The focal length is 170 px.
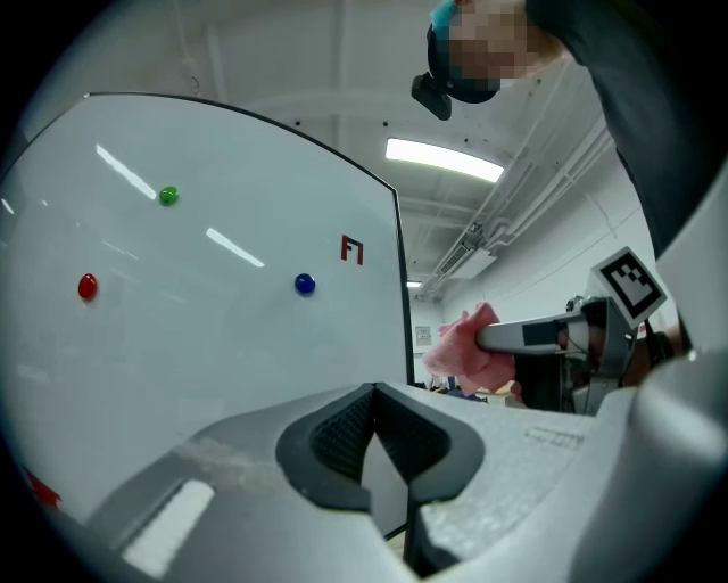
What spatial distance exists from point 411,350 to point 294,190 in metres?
0.388

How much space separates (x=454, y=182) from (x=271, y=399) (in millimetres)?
3025

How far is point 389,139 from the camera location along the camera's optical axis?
114.7cm

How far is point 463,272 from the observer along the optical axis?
3.194m

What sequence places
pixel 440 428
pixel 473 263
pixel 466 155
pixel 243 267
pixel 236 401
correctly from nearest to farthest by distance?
pixel 440 428 → pixel 236 401 → pixel 243 267 → pixel 466 155 → pixel 473 263

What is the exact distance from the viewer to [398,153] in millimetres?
1257

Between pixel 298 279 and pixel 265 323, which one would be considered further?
pixel 298 279

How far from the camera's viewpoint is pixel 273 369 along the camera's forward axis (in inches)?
7.39

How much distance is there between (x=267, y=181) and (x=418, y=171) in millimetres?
2556

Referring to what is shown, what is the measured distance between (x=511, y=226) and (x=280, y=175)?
9.140ft

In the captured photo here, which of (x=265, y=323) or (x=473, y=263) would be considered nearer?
(x=265, y=323)

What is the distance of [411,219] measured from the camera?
2.552m

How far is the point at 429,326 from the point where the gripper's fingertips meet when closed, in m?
4.690

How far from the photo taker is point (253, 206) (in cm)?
22.7

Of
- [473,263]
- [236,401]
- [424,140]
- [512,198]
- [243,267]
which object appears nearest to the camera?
[236,401]

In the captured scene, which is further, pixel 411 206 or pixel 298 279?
pixel 411 206

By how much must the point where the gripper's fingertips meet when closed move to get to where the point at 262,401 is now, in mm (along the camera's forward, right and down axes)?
(57, -132, 71)

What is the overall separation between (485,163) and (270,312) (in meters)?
2.050

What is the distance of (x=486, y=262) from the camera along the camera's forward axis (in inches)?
109.16

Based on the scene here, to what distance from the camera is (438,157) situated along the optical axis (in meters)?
1.252

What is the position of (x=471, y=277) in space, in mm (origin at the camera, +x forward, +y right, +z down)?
(3308, 2181, -399)

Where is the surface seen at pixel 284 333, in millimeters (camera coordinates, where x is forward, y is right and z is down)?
(210, -107, 48)

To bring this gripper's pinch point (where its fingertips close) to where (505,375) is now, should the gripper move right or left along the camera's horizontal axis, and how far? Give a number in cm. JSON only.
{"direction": "right", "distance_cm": 13.7}

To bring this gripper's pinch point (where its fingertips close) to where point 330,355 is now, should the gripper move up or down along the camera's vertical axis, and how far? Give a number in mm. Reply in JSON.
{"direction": "down", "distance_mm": 33}

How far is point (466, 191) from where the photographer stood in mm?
2249

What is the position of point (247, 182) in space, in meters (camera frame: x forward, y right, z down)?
(0.229, -0.205, -0.194)

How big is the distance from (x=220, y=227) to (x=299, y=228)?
12.3 cm
